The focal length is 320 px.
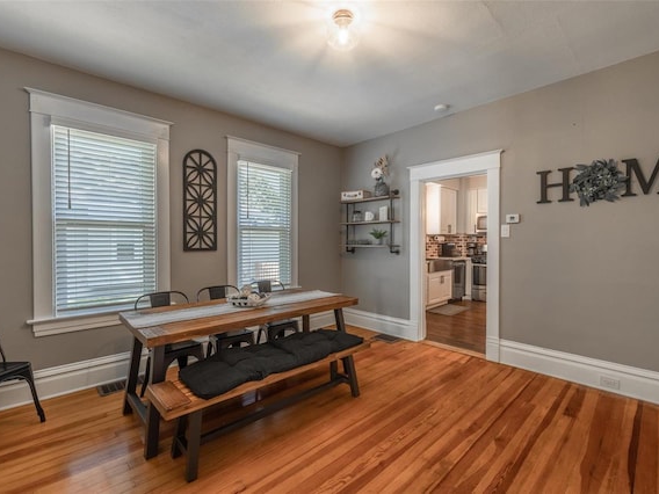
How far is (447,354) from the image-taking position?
11.7 ft

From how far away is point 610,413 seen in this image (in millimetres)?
2292

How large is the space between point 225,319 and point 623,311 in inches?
124

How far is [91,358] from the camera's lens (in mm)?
2851

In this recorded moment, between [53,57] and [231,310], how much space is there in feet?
7.95

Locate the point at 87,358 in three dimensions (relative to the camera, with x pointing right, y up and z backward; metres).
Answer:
(-2.08, -0.96, -2.84)

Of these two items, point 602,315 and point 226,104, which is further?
point 226,104

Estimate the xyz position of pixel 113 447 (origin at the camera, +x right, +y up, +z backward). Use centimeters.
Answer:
(-134, -124, -204)

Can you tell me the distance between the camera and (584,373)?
2.75m

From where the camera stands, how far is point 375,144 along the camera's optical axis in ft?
14.8

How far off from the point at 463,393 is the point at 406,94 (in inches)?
110

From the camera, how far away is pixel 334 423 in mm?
2252

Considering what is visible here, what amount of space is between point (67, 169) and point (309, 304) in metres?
2.29

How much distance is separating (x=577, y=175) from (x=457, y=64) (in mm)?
1446

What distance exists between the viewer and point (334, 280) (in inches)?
193

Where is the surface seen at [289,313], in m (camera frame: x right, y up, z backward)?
(-0.30, -0.51, -2.46)

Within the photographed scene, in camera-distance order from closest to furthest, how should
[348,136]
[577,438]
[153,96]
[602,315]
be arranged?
[577,438] → [602,315] → [153,96] → [348,136]

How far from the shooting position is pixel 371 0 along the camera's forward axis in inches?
75.0

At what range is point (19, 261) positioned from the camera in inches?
101

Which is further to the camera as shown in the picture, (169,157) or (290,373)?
(169,157)

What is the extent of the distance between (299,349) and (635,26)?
320 cm

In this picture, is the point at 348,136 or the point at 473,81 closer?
the point at 473,81

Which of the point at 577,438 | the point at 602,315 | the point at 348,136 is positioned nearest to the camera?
the point at 577,438
